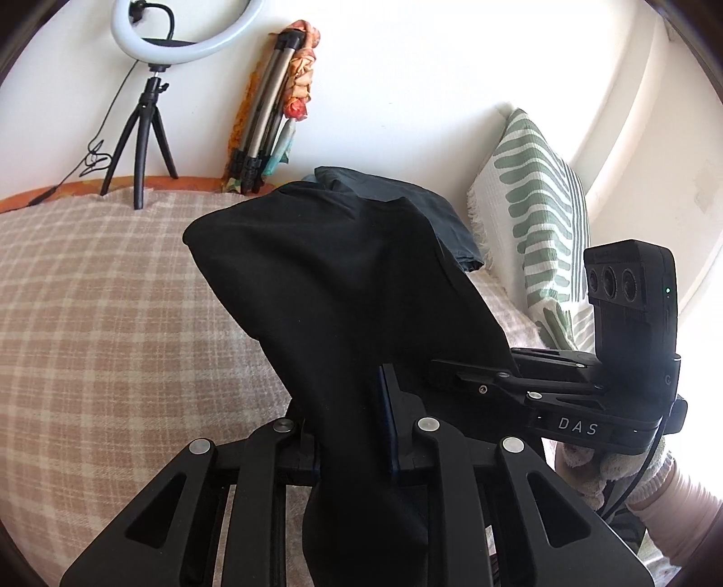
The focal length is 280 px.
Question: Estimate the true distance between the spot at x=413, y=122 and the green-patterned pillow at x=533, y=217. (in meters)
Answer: 0.352 m

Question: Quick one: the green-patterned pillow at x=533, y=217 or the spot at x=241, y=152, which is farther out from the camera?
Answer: the green-patterned pillow at x=533, y=217

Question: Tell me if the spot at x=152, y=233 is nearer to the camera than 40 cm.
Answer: yep

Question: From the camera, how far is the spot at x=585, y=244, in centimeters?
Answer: 75.4 cm

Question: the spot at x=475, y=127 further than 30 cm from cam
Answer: yep

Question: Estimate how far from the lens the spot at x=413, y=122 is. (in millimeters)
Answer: 515 mm

